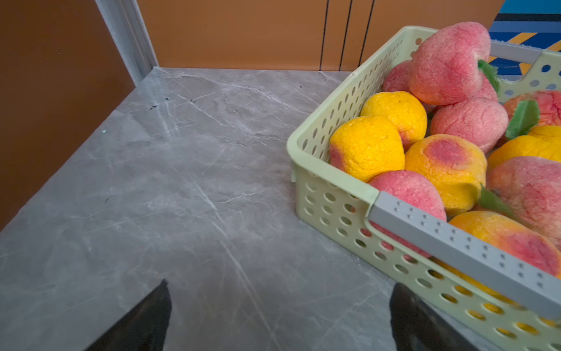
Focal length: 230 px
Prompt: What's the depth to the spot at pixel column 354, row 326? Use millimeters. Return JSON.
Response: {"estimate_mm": 153}

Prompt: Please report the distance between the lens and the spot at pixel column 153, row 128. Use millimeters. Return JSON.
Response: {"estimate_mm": 294}

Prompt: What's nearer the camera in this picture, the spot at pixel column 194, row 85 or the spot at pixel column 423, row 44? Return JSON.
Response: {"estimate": "spot at pixel column 423, row 44"}

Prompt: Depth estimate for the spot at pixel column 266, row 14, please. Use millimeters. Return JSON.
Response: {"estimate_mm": 373}

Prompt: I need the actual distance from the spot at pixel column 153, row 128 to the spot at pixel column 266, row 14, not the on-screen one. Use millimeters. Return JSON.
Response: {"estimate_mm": 254}

